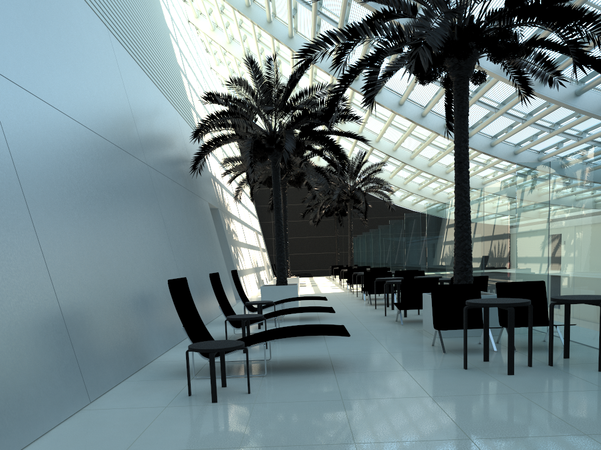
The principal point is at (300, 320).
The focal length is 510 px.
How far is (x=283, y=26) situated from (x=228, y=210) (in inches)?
279

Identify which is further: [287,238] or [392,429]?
[287,238]

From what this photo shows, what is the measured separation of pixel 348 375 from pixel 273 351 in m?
1.97

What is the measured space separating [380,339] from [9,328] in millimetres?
5475

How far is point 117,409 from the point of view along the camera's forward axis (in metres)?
4.74

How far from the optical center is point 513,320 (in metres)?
5.40

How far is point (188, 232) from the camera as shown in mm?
11674

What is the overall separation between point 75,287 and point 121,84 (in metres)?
5.64

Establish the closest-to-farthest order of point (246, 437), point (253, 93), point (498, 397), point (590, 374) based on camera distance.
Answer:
point (246, 437) → point (498, 397) → point (590, 374) → point (253, 93)

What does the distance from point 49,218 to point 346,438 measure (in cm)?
371

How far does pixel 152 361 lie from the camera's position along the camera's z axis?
7051 millimetres

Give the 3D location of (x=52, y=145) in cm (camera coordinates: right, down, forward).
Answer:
(-275, -194, 569)

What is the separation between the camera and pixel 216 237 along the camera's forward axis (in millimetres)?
15774

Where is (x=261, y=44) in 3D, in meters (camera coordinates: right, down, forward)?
(-1.68, -11.89, 22.07)

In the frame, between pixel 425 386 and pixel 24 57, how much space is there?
555 centimetres

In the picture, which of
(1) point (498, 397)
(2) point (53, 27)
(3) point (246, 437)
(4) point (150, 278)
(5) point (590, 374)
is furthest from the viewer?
(4) point (150, 278)

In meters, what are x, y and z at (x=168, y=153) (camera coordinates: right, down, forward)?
(-3.05, -3.83, 11.78)

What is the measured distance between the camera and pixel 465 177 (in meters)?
8.27

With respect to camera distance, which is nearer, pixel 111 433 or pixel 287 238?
pixel 111 433

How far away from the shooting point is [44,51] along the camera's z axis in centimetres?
615

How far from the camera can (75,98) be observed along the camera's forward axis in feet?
22.2

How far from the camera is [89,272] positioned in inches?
227

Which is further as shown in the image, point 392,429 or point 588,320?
point 588,320
